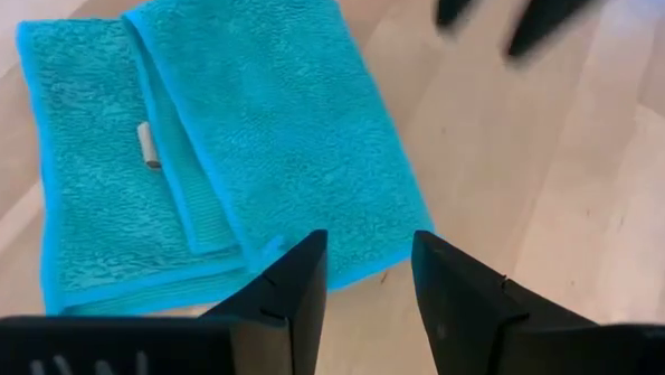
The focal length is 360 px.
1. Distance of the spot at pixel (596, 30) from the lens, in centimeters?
27.0 centimeters
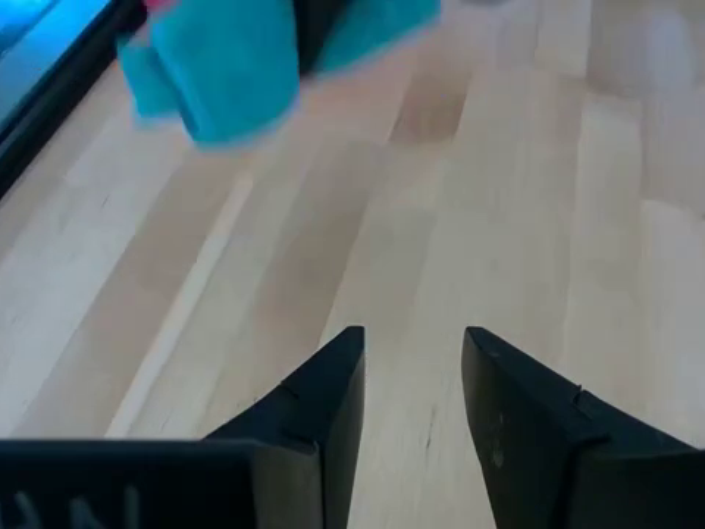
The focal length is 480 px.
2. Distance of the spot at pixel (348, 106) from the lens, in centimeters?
37.3 centimeters
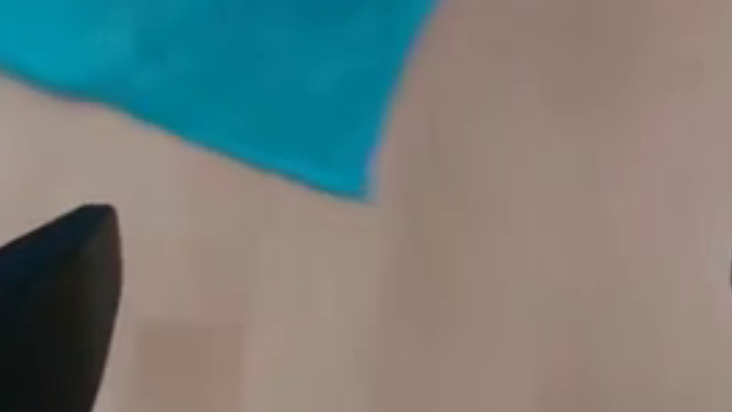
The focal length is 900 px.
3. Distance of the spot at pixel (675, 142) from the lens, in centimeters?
27.3 centimeters
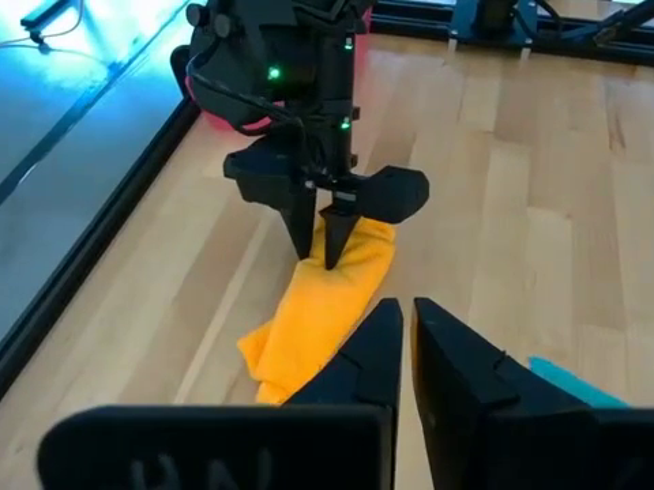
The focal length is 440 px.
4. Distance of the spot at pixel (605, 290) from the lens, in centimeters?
40.4 centimeters
